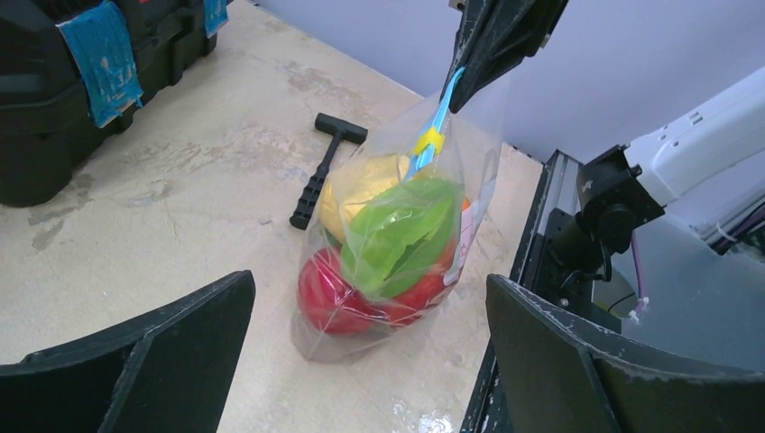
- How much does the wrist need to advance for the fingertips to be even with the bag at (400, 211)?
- 91 mm
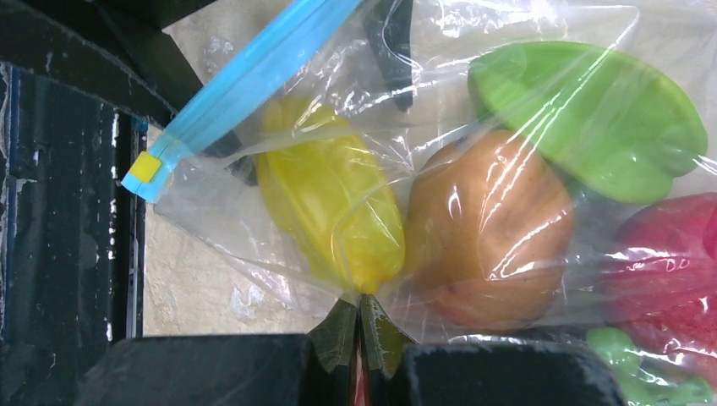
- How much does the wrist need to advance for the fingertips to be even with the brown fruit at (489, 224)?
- 9 mm
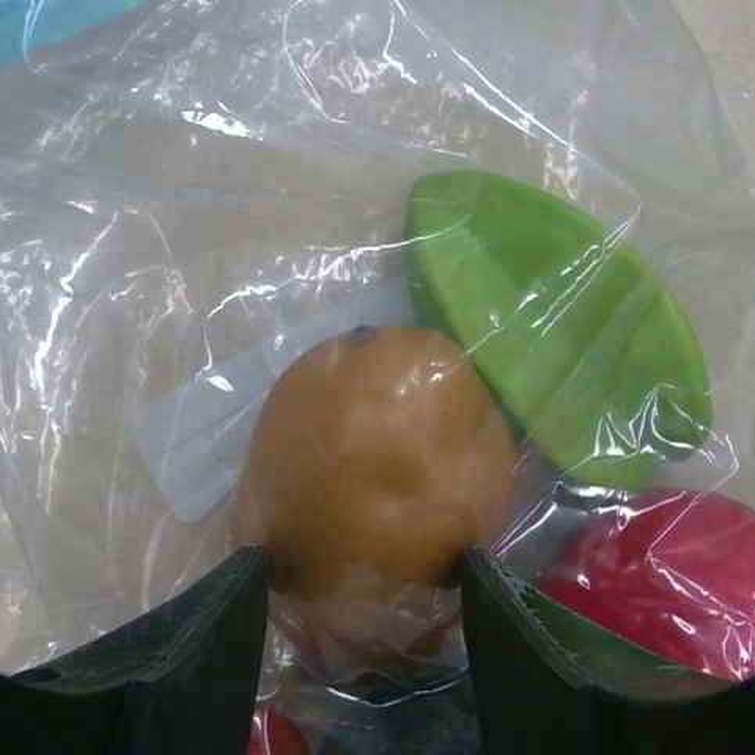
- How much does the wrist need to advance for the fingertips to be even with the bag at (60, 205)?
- 89 mm
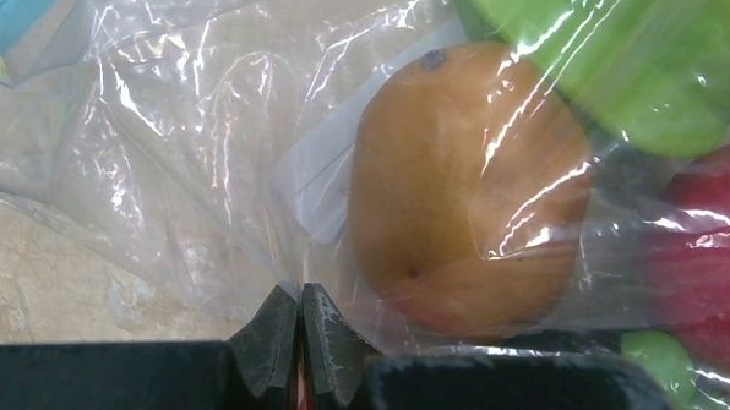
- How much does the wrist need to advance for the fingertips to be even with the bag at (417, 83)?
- 25 mm
